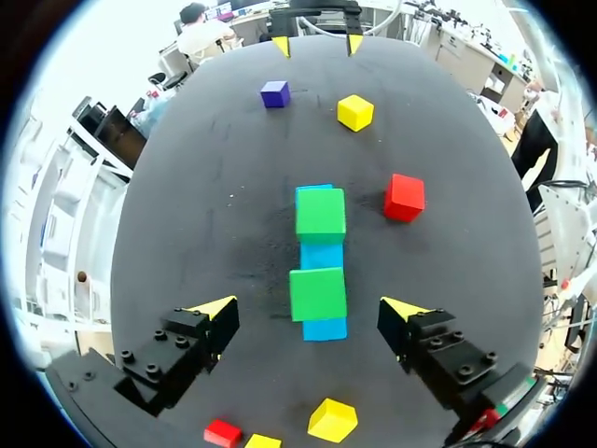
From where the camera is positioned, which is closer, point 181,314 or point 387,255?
point 181,314

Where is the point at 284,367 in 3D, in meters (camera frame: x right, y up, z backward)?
(-0.020, -0.123, -0.142)

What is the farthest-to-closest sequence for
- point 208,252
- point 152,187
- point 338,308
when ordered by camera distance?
point 152,187 → point 208,252 → point 338,308

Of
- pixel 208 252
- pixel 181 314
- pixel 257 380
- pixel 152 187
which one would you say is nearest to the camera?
pixel 181 314

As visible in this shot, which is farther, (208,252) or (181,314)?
(208,252)

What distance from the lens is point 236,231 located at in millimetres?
187

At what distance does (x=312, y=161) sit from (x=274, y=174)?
0.139ft

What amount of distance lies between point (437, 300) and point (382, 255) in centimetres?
7.3

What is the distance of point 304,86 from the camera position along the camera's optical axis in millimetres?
257

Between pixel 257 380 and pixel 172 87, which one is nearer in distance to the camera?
pixel 257 380

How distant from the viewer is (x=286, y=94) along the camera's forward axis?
0.764 ft

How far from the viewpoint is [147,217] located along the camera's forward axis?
0.208 metres

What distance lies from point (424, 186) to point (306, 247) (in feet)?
0.483

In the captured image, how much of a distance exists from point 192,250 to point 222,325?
134 mm

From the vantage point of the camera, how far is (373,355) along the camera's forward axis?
0.139m

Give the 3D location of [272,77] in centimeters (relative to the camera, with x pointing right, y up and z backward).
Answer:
(-6.4, 28.0, -28.0)

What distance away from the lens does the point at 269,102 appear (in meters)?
0.233

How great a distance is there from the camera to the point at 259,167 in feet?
0.686

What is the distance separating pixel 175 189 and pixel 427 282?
0.310 meters

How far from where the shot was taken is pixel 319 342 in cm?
14.8

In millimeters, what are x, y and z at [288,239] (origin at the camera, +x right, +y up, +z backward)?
(-17, -10, -180)

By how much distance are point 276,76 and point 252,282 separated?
348 mm

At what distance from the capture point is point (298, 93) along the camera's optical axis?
250 mm
